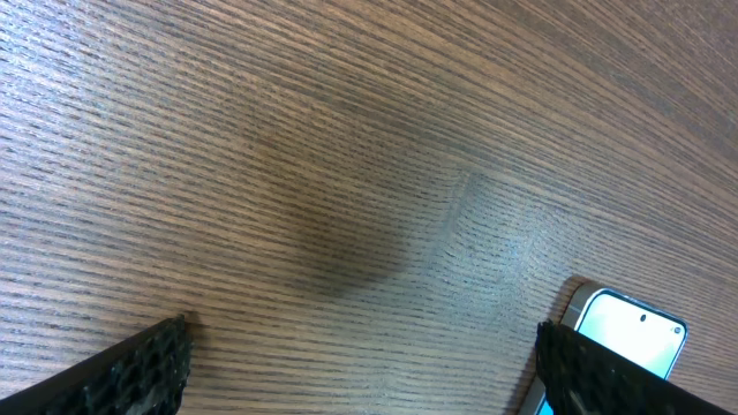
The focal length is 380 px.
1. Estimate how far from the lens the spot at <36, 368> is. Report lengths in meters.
around 0.089m
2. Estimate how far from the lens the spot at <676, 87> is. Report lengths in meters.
around 0.150m
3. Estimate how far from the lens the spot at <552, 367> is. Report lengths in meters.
around 0.093m
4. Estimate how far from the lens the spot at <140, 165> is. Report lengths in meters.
around 0.089m
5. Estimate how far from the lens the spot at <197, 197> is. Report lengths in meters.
around 0.095m
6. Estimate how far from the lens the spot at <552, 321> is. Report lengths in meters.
around 0.149m
